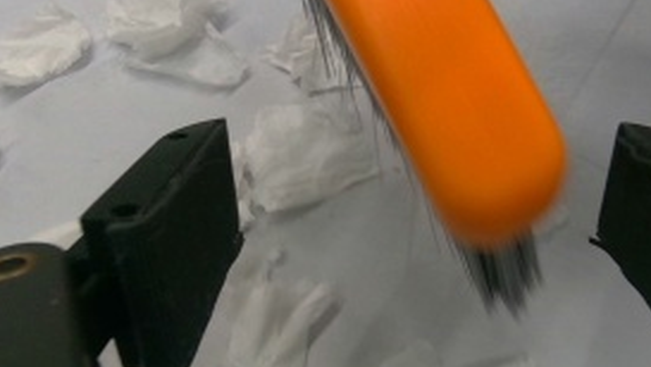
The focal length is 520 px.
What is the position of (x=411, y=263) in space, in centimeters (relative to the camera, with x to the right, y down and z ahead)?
(3.1, 2.9, 18.3)

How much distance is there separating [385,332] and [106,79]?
167mm

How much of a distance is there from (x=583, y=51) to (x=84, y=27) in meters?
0.239

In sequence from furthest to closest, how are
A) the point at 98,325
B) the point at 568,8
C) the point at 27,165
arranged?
the point at 568,8, the point at 27,165, the point at 98,325

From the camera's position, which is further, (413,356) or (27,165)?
(27,165)

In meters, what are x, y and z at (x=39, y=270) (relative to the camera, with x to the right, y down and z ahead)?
(-0.038, 0.012, 0.074)

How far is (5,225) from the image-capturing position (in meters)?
0.202

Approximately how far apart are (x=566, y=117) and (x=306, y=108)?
0.371 feet

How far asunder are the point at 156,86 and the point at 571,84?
187 mm

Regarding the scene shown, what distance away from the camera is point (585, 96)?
0.224 m

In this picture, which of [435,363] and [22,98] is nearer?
[435,363]

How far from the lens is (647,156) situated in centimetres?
8.8

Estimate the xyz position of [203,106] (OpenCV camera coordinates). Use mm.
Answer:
(-51, -33, 231)

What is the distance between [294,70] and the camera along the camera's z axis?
9.37 inches

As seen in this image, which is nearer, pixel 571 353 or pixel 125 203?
pixel 125 203

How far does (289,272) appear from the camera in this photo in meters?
0.182

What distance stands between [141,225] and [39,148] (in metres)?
0.173

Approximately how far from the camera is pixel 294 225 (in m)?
0.193

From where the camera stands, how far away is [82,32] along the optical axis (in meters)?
0.257

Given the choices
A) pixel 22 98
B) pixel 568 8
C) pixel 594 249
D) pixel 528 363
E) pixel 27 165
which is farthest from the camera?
pixel 568 8

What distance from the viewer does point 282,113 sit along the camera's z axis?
21.5cm

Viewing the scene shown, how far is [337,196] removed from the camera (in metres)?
0.200

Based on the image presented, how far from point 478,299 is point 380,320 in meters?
0.035
